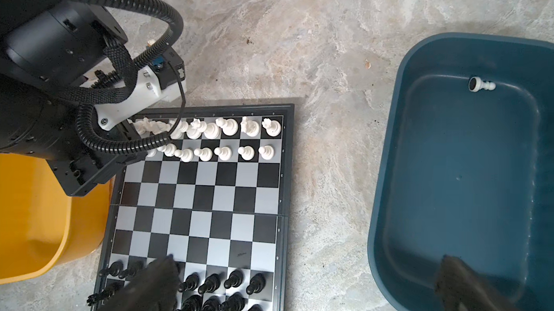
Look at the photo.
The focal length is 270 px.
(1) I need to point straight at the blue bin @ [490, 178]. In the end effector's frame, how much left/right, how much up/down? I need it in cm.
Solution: right 20.2 centimeters / down 9.4 centimeters
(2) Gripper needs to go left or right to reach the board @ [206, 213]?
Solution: left
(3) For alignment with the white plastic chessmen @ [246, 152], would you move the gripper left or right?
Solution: left
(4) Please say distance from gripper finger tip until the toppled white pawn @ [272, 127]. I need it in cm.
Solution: 23.5 centimeters
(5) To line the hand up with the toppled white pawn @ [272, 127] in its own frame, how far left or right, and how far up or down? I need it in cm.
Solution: left 3.6 centimeters / down 6.5 centimeters
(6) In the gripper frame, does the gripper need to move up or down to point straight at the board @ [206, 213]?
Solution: down
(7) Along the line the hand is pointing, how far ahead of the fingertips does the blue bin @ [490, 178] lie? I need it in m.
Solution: 0.166 meters
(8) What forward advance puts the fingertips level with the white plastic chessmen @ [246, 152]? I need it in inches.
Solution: 8.1 inches
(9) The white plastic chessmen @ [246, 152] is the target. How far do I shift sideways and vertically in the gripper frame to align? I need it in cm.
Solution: left 6.7 centimeters / down 8.7 centimeters
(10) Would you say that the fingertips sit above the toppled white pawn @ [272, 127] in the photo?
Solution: no
